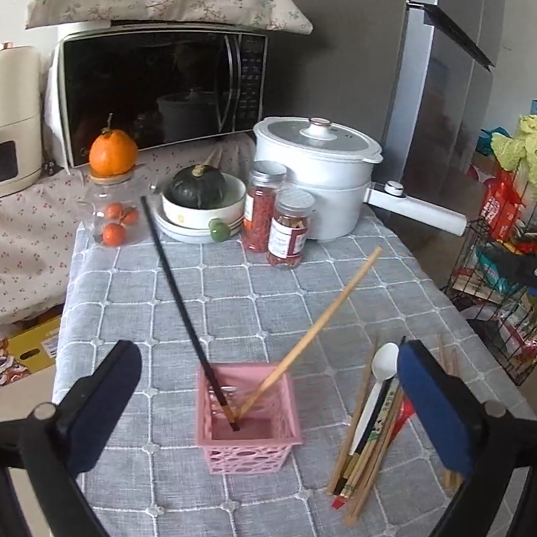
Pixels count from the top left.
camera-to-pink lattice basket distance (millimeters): 220
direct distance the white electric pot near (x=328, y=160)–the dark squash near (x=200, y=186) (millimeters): 210
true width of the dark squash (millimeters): 98
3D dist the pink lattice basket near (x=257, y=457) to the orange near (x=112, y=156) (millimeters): 433
